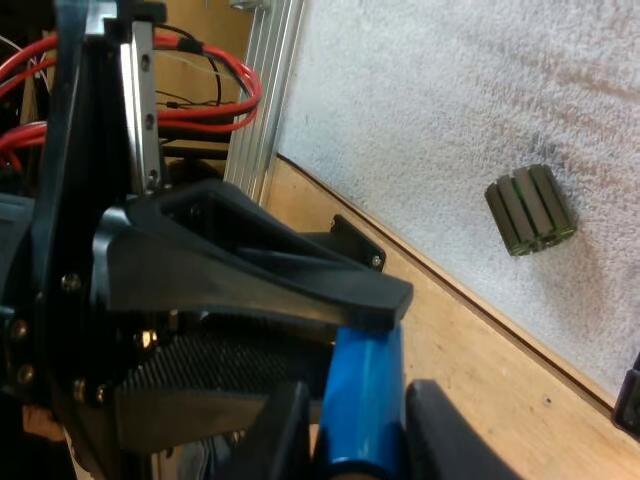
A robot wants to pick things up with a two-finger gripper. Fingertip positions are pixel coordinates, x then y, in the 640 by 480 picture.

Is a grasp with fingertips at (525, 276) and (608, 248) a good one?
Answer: No

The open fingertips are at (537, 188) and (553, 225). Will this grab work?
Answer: No

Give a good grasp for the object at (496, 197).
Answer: [[515, 150], [562, 275]]

